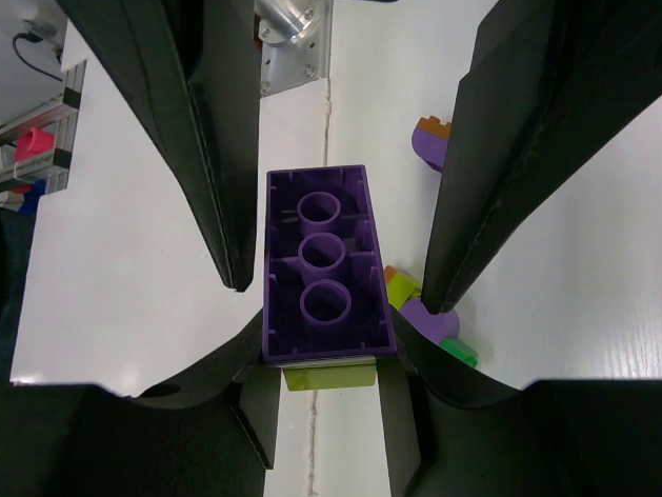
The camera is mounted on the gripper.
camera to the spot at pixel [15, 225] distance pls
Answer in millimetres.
824 mm
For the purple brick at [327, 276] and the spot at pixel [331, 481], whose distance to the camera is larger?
the spot at pixel [331, 481]
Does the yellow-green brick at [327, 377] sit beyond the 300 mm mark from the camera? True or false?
false
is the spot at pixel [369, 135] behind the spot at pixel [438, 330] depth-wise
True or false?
true
